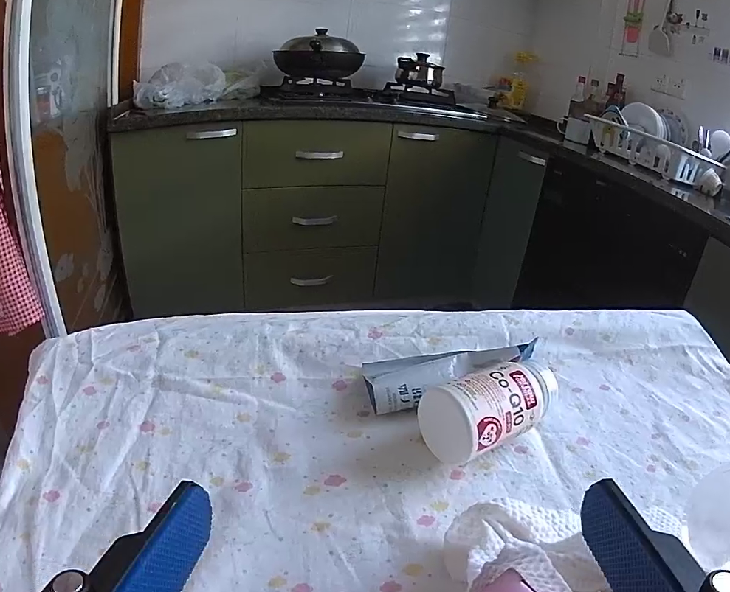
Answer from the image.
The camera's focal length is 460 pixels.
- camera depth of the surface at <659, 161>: 112.1 centimeters
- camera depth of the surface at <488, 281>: 165.3 centimeters
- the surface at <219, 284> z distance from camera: 146.3 centimeters
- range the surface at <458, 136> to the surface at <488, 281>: 54.8 centimeters
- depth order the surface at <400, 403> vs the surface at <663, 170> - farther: the surface at <663, 170>
